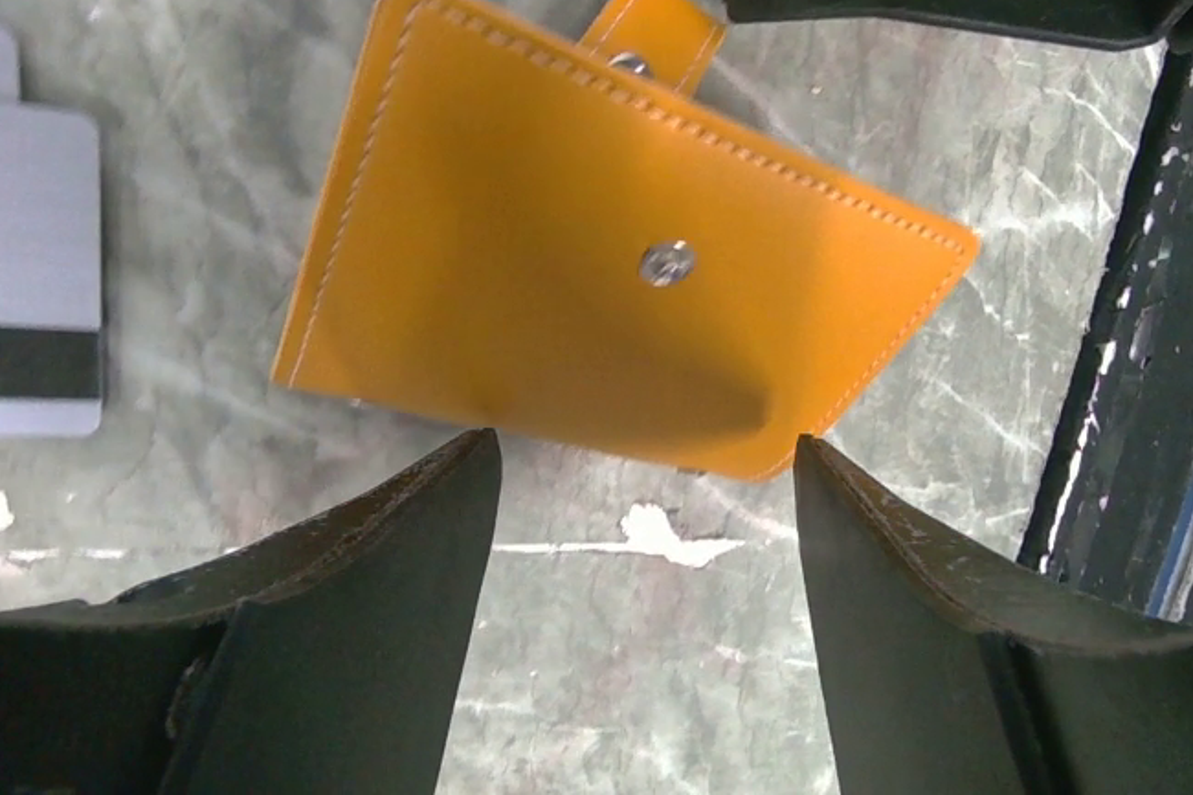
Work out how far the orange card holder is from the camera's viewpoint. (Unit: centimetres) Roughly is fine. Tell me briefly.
Maybe 13 centimetres.
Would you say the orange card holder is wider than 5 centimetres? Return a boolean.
True
